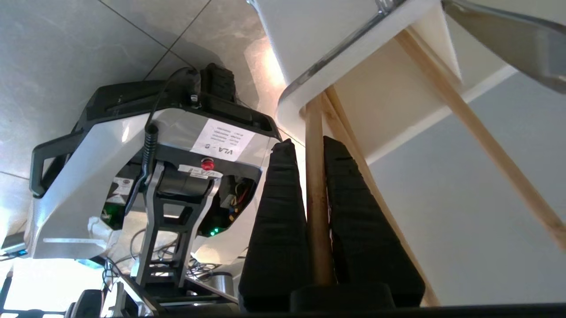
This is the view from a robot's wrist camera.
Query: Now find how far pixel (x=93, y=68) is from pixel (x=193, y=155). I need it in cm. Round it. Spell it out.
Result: thirty-two centimetres
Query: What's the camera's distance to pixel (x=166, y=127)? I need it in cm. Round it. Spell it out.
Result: fifty-three centimetres
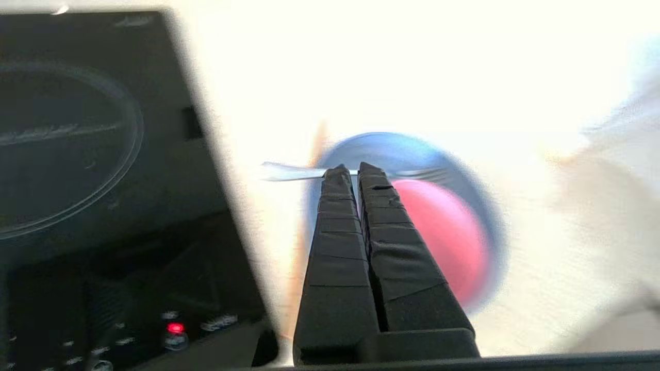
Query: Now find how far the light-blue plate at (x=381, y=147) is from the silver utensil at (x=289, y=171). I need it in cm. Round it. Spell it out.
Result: ten centimetres
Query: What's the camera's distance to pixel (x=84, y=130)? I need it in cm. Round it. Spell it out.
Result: thirty-one centimetres
